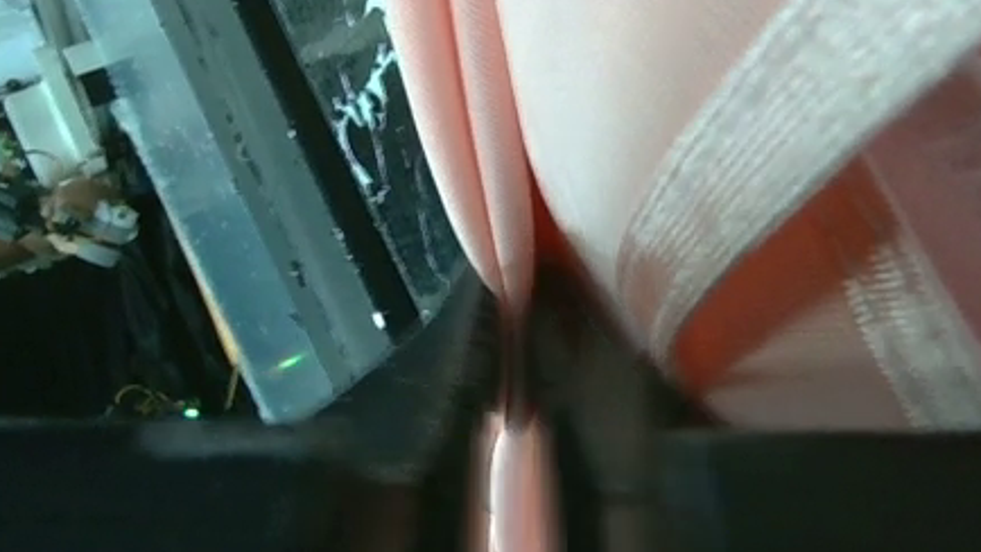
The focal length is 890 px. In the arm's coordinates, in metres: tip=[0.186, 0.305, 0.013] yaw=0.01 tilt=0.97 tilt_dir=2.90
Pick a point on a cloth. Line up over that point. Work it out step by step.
Cloth: at (808, 19)
Going straight down, the gripper lands at: (544, 257)
Error right in the picture ≈ 0.055 m
Error up in the picture ≈ 0.076 m
Picture right, in the arm's axes = (cos(yaw), sin(yaw)) = (cos(0.01), sin(0.01)) = (1.000, 0.010)
Picture up, in the arm's axes = (-sin(yaw), cos(yaw)) = (-0.010, 1.000)
Move = error right × picture right + error up × picture up = 0.055 × (1.000, 0.010) + 0.076 × (-0.010, 1.000) = (0.054, 0.077) m
Goal = tip + move = (0.186, 0.305) + (0.054, 0.077) = (0.240, 0.382) m
Length of the move = √(0.054² + 0.077²) = 0.094 m
Lined up before the move (within 0.02 m)? 0.094 ≥ 0.02, so no
